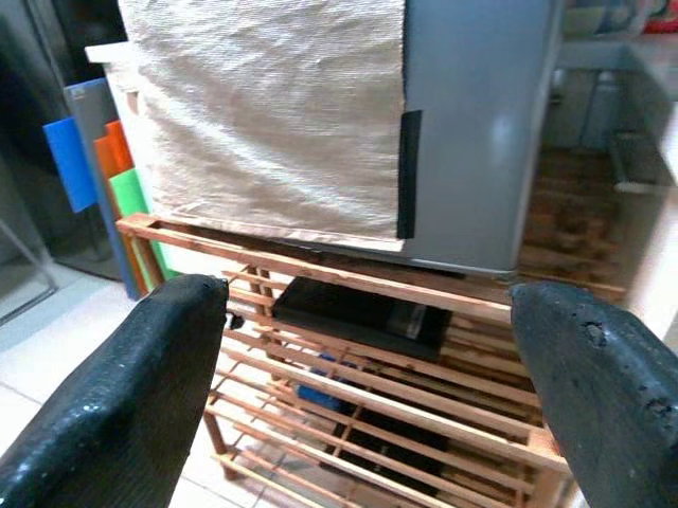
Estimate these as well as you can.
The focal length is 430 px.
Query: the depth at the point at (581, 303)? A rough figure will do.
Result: ~8 cm
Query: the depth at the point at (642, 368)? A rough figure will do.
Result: ~6 cm
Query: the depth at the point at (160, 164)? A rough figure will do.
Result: ~49 cm
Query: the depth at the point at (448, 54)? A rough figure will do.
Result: ~31 cm
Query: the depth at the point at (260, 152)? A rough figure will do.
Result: ~42 cm
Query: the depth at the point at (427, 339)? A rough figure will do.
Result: ~56 cm
